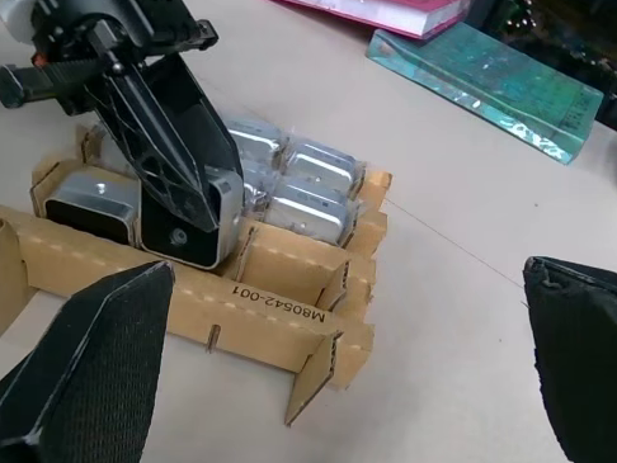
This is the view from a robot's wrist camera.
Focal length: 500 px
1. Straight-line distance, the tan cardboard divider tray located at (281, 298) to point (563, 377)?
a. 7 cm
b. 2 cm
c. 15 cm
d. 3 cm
c
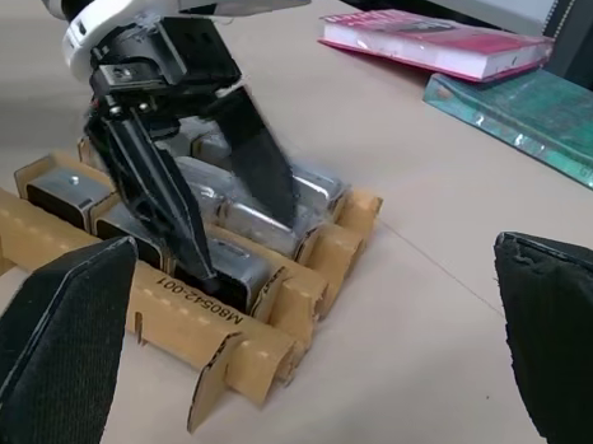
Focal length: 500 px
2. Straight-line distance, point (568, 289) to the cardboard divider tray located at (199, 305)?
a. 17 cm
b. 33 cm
a
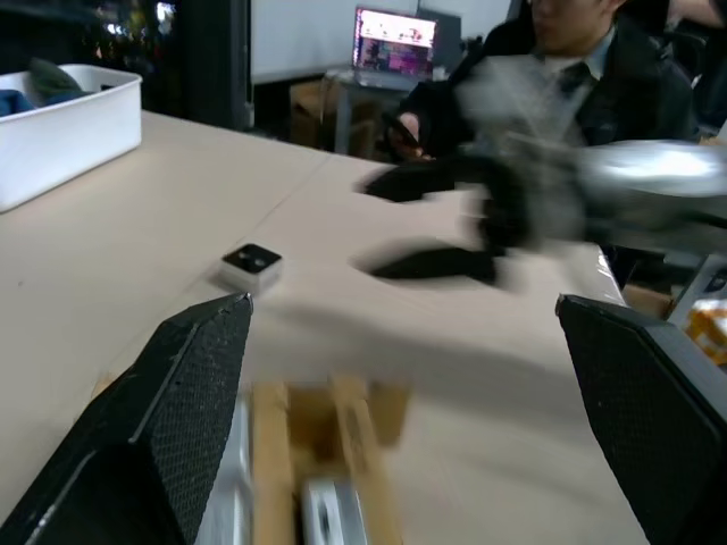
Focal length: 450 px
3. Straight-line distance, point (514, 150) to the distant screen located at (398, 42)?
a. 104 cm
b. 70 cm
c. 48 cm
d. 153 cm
d
